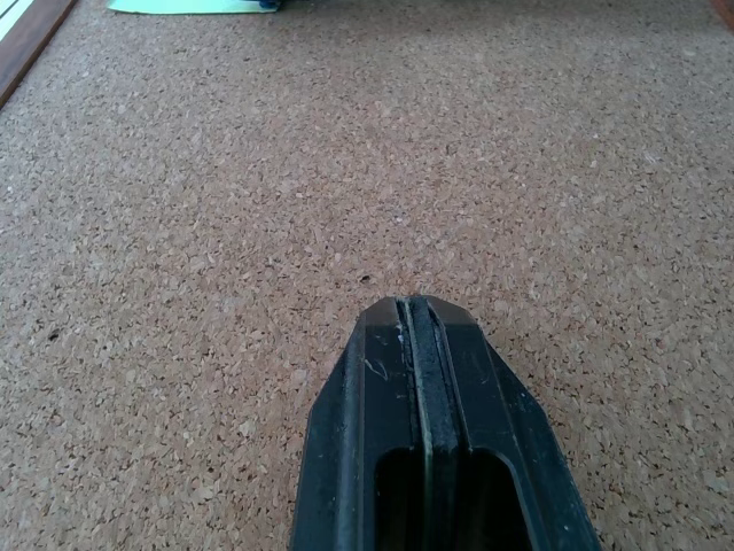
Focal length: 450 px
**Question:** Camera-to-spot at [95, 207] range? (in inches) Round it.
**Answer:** About 6in.

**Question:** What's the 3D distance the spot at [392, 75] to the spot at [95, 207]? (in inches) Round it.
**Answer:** The distance is about 5in.

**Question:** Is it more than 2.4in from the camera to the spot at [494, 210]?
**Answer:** Yes

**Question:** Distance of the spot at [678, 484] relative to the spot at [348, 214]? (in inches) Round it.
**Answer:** Around 5in.

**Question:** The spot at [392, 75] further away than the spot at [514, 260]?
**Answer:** Yes

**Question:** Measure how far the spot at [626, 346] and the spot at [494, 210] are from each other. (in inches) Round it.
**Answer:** approx 2in

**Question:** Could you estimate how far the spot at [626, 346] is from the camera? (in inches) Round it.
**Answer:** Around 5in.

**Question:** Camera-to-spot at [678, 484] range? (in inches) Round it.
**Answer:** Roughly 4in.

